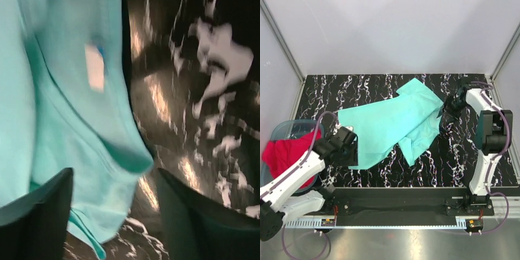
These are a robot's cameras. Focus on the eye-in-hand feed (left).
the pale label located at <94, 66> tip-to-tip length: 3 cm.
